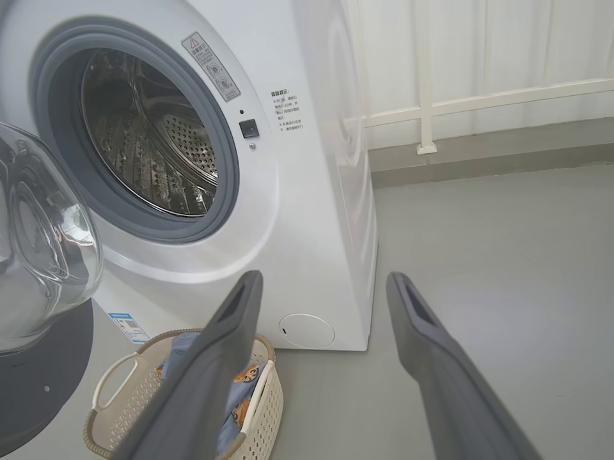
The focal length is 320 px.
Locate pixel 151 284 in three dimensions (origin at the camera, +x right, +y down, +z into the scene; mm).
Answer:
(-308, 108, 626)

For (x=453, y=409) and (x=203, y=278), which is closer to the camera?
(x=453, y=409)

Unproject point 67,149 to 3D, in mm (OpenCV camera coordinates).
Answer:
(-401, -135, 541)

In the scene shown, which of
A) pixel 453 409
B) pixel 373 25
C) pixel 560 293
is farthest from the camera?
pixel 373 25

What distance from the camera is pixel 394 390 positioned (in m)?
0.547

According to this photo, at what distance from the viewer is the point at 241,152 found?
45.2cm

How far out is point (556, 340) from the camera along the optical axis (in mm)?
548

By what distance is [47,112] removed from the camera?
0.493 m

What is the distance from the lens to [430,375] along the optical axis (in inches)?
2.76

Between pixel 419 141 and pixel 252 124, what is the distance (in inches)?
40.03

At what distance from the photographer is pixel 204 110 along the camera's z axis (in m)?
0.426

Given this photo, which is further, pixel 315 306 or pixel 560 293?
pixel 560 293

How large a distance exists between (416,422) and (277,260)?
352mm

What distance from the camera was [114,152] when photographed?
65.5 cm

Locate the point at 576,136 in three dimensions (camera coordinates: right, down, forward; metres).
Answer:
(0.921, -0.323, 1.069)

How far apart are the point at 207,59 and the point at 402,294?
1.330ft

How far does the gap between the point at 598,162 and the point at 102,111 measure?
139.2cm

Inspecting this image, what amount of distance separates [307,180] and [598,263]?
70.8 centimetres

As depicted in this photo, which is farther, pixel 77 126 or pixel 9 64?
pixel 77 126

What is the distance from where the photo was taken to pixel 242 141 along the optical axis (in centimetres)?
44.2

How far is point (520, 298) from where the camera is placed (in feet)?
2.132

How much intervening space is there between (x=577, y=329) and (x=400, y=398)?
0.359m

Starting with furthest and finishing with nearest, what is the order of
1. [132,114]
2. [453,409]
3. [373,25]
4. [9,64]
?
[373,25] → [132,114] → [9,64] → [453,409]
